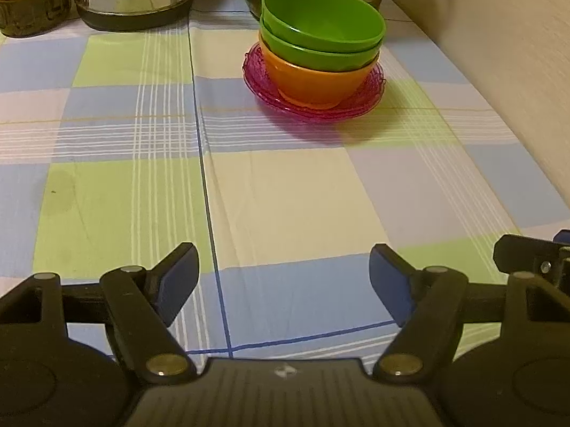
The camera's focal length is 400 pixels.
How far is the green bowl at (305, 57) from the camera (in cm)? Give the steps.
True span: about 12.5 cm
Opposite edges: (262, 39), (369, 62)
Span in pixels = sqrt((369 - 262)^2 + (62 - 39)^2) = 109 px
Distance = focal length * true span / span in pixels = 400 * 12.5 / 109 = 45.9 cm
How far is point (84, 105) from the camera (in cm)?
48.4
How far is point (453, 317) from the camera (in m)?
0.07
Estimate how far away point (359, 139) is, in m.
0.50
